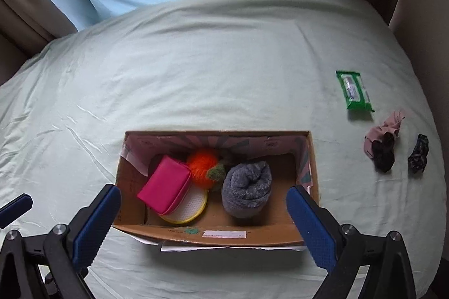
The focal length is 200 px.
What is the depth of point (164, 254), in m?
0.323
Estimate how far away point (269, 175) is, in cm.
29.9
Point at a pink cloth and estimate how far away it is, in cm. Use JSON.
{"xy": [372, 134], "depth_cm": 30.3}
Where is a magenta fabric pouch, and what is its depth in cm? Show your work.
Location: (165, 189)
Edges: (151, 175), (183, 197)
Span in pixels = √((183 − 151)² + (197 − 175)²) = 39 px
Physical span ≈ 6.6 cm
Depth = focal length × physical span / span in pixels = 200 × 6.6 / 39 = 33.8 cm
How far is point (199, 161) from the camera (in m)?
0.327
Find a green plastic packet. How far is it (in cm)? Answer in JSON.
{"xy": [355, 93], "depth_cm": 33.3}
